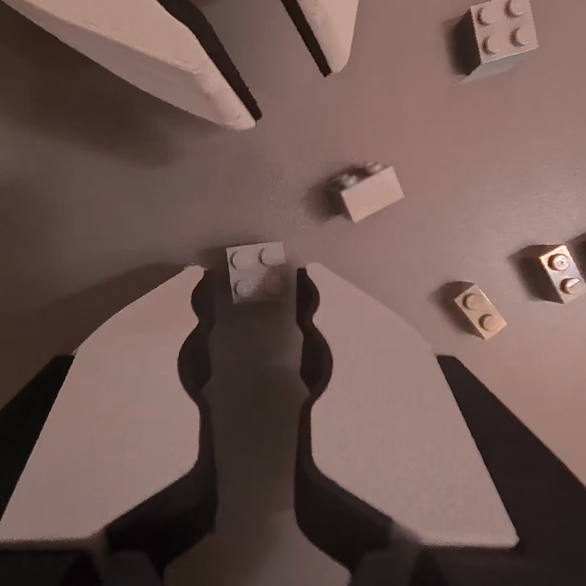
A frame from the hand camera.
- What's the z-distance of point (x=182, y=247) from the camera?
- It's about 155 millimeters away.
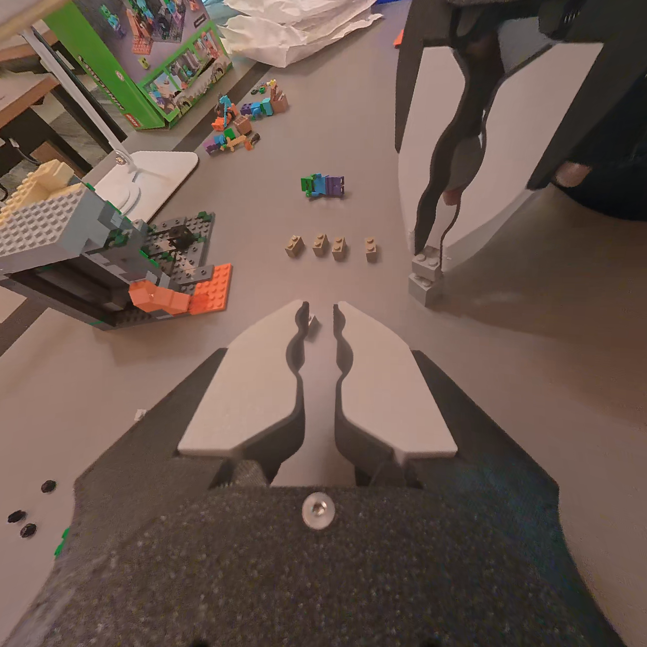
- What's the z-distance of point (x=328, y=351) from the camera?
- It's about 189 millimeters away.
